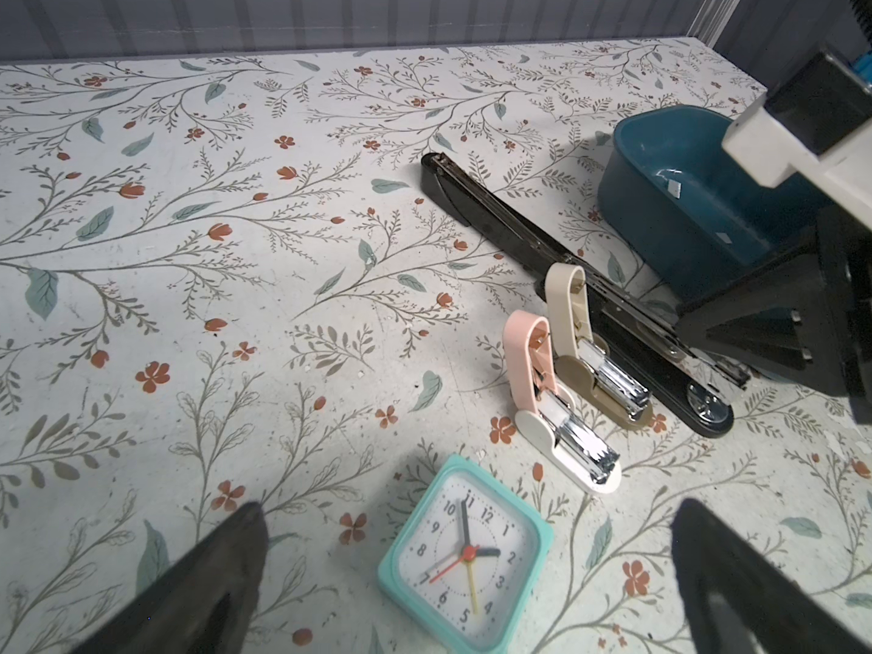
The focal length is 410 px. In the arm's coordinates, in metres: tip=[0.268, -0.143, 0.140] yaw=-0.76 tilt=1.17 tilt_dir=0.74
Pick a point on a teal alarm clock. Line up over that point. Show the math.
Teal alarm clock: pixel (461, 566)
Where the gripper would land: (426, 588)
Error right in the image: about 0.015 m
Error up in the image: about 0.007 m
Image right, in the arm's axes = (cos(yaw), sin(yaw)) = (cos(-0.76), sin(-0.76)) = (0.725, -0.689)
Image up, in the arm's axes = (-sin(yaw), cos(yaw)) = (0.689, 0.725)
Move = error right * image right + error up * image up = 0.015 * (0.725, -0.689) + 0.007 * (0.689, 0.725) = (0.016, -0.005) m
New position = tip + move = (0.268, -0.143) + (0.016, -0.005) = (0.284, -0.148) m
Length of the move = sqrt(0.016^2 + (-0.005)^2) = 0.017 m
Lined up before the move (within 0.02 m)? 0.017 < 0.02, so yes
